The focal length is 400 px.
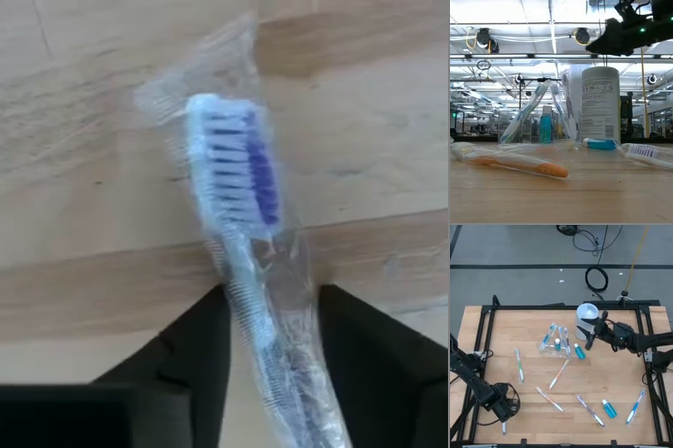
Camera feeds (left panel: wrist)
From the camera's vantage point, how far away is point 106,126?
0.085m

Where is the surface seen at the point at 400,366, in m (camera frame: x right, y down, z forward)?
(0.028, 0.023, 0.062)

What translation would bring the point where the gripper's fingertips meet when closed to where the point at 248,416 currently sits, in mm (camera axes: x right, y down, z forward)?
(-6, 35, 6)

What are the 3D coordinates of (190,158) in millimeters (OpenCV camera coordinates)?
(-7, -14, 86)

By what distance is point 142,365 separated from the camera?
6.4 centimetres

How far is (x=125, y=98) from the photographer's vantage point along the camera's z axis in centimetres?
8.2

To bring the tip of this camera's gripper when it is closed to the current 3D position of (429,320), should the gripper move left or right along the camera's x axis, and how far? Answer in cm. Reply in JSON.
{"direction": "right", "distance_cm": 4.2}

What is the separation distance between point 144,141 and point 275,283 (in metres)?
0.044

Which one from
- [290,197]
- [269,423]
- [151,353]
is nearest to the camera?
[151,353]

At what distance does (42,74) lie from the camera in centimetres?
8.3

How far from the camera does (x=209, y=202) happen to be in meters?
0.088

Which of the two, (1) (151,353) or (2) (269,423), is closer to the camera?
(1) (151,353)

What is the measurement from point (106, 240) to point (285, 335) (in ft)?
0.162

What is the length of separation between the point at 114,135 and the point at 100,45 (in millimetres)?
17

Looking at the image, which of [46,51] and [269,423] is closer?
[46,51]

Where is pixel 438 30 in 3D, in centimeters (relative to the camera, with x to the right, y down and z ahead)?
(4.3, -3.8, 7.8)

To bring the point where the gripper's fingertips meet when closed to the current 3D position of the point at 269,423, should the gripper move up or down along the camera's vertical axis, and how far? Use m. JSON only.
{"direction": "down", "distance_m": 0.039}

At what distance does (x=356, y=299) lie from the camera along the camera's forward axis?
92 millimetres

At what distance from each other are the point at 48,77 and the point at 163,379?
0.063 m

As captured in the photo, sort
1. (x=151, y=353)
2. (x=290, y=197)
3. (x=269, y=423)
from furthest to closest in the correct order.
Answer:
(x=269, y=423)
(x=290, y=197)
(x=151, y=353)

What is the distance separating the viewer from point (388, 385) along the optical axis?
0.065 metres

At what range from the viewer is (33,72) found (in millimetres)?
84

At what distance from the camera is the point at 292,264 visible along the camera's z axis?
3.68 inches

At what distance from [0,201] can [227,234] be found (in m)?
0.055

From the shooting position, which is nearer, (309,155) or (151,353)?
(151,353)

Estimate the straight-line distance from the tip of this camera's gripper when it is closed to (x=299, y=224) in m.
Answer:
0.027

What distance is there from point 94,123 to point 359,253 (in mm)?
66
